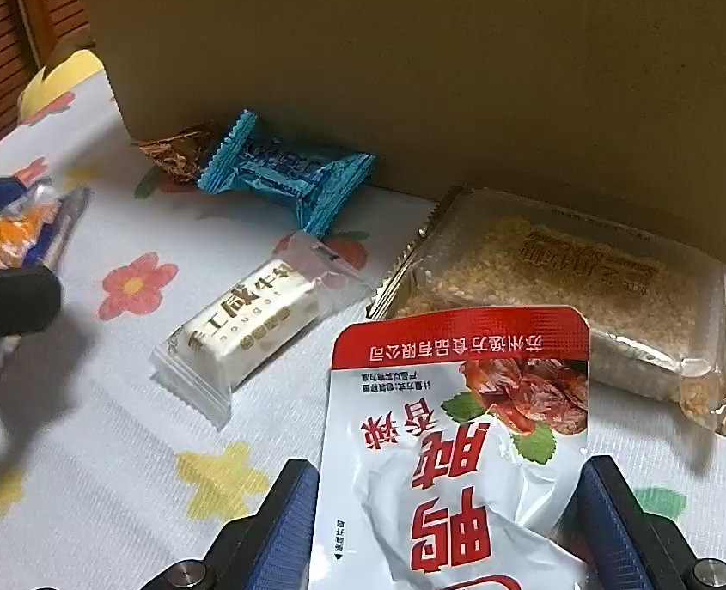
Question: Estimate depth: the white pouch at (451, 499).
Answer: 10.6 centimetres

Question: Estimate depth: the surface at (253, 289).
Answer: 15.6 centimetres

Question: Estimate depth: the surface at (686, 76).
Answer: 11.0 centimetres

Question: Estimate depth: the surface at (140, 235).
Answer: 21.2 centimetres

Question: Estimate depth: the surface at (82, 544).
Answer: 12.1 centimetres

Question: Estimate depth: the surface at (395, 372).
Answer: 13.2 centimetres

